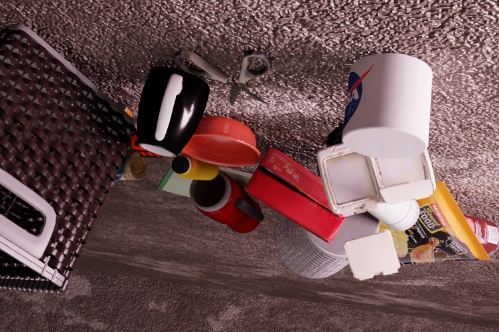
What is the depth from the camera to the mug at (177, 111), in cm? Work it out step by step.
Edge pixels: (183, 71), (155, 154)
Actual span across the view ≈ 11.1 cm
Apparent span = sqrt((183 - 155)^2 + (154 - 71)^2) = 88 px
Focal length ≈ 610 px
Distance from the camera = focal length * actual span / apparent span = 610 * 11.1 / 88 = 76.9 cm
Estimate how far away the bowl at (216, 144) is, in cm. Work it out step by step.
Edge pixels: (190, 138), (260, 156)
Actual span across the view ≈ 11.2 cm
Apparent span = sqrt((260 - 190)^2 + (156 - 138)^2) = 72 px
Distance from the camera = focal length * actual span / apparent span = 610 * 11.2 / 72 = 94.9 cm
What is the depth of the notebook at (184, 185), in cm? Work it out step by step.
Edge pixels: (160, 183), (247, 182)
Actual span across the view ≈ 17.9 cm
Apparent span = sqrt((247 - 160)^2 + (183 - 182)^2) = 87 px
Distance from the camera = focal length * actual span / apparent span = 610 * 17.9 / 87 = 125.5 cm
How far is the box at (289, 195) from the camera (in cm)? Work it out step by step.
Edge pixels: (256, 168), (343, 221)
Actual span across the view ≈ 15.8 cm
Apparent span = sqrt((343 - 256)^2 + (221 - 168)^2) = 102 px
Distance from the camera = focal length * actual span / apparent span = 610 * 15.8 / 102 = 94.5 cm
